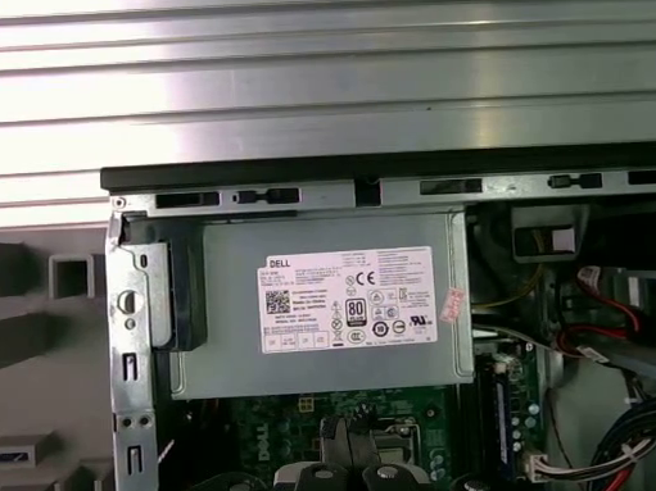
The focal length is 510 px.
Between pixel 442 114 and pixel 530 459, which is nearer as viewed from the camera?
pixel 530 459

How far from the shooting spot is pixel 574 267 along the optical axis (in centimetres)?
32.8

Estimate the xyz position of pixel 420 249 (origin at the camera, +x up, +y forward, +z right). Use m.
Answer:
(-0.002, 0.226, 0.041)

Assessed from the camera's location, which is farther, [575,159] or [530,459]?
[530,459]

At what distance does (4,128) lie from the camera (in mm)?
372

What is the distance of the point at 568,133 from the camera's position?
393 millimetres

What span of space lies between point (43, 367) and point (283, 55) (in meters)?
0.292

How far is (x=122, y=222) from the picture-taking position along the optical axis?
0.211 metres

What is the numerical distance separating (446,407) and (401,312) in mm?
174

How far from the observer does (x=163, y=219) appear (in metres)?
0.212

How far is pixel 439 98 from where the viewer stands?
0.390m

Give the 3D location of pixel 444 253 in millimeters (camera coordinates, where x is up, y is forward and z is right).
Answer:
(-3, 226, 51)

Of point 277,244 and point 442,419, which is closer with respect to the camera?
point 277,244

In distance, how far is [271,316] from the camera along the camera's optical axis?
222 millimetres

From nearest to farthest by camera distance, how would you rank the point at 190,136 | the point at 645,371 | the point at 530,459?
the point at 645,371
the point at 530,459
the point at 190,136

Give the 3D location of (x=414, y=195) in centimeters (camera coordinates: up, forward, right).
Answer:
(2.1, 21.7, 3.6)

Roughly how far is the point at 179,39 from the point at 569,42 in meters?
0.300

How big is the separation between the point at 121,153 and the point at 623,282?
0.353 metres

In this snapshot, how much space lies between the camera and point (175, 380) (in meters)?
0.219

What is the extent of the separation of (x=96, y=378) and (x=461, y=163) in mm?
302

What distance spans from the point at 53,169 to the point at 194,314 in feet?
0.773

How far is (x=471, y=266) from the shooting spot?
0.379 m

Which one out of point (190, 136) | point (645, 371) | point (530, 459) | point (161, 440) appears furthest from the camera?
point (190, 136)
